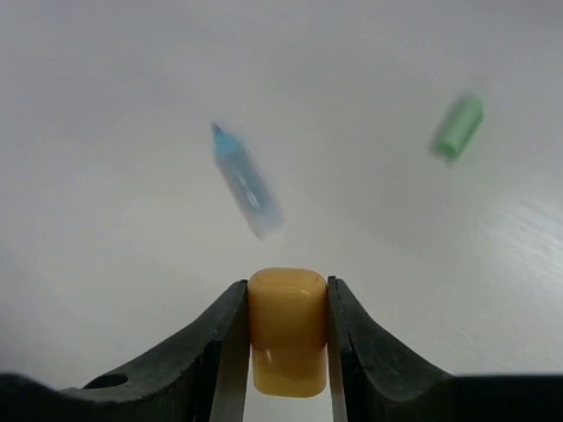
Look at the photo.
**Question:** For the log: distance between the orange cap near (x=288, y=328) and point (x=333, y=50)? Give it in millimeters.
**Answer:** I'd say 322 millimeters.

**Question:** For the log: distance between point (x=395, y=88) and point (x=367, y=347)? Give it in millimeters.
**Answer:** I'd say 324 millimeters.

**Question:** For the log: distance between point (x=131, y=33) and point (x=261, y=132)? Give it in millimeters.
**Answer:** I'd say 181 millimeters.

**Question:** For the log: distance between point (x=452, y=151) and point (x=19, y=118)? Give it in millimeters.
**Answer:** I'd say 422 millimeters.

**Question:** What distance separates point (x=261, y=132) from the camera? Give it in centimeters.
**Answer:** I'd say 40.5 centimeters.

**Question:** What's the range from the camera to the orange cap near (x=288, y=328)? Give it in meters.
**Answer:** 0.133 meters from the camera.

